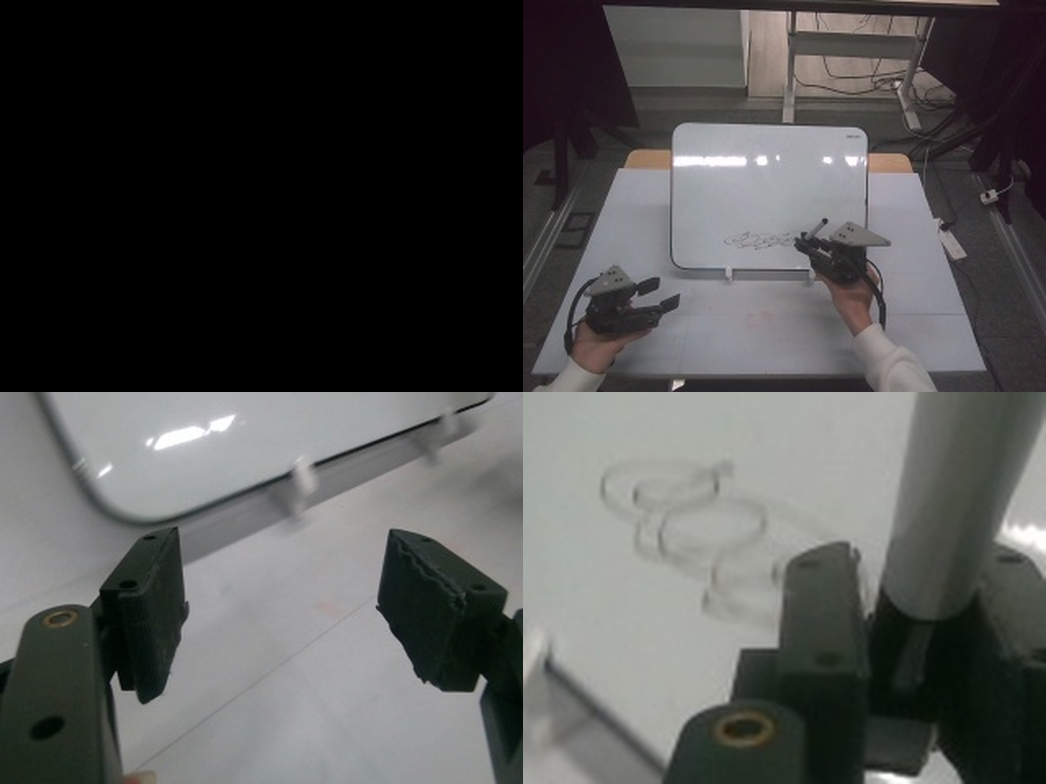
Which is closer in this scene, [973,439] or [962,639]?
[973,439]

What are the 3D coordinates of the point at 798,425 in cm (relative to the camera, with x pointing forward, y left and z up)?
(20.1, -0.4, 4.2)

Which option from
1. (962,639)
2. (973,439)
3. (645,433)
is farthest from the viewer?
(645,433)

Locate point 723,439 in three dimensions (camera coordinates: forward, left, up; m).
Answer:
(0.216, 0.017, 0.041)

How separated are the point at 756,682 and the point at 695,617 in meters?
0.123

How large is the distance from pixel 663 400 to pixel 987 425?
0.185m

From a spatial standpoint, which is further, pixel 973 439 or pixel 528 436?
pixel 528 436

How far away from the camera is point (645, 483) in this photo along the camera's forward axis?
23.2 centimetres

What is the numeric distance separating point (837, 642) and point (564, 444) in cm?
20.4

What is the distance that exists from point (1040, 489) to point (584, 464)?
0.498 feet

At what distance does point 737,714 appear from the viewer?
0.244ft

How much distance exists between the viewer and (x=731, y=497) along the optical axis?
0.687 ft

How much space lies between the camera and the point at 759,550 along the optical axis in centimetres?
19.9

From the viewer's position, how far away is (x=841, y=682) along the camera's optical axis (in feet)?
0.251

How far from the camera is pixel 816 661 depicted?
0.079 meters

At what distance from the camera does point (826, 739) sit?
0.252ft

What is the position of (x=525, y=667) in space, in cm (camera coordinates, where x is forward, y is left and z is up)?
(23.5, 7.7, -2.4)

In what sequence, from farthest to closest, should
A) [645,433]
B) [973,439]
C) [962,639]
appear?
1. [645,433]
2. [962,639]
3. [973,439]

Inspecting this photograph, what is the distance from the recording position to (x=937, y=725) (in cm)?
9.7

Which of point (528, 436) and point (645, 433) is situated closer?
point (645, 433)

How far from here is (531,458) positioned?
271 mm

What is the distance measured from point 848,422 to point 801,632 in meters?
0.118

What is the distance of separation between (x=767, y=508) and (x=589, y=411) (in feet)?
0.295
